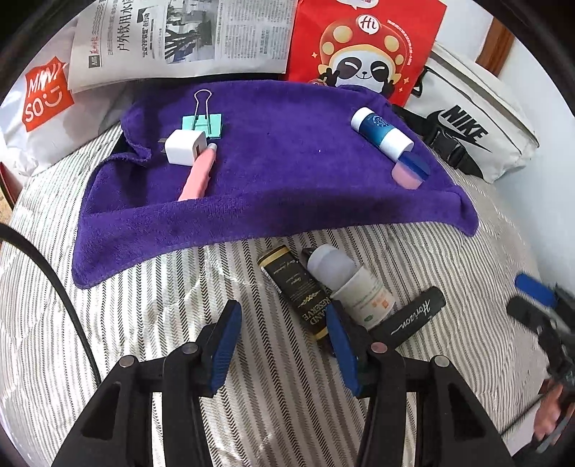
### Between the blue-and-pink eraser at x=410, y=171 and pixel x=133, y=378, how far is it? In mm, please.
250

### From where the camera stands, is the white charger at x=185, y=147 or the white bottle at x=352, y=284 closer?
white bottle

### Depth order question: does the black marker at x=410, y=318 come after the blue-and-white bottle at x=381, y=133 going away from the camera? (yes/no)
no

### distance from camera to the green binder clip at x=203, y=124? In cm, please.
18.4

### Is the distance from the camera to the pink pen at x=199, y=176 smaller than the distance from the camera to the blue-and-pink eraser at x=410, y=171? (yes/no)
yes

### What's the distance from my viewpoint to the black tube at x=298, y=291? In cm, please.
12.8

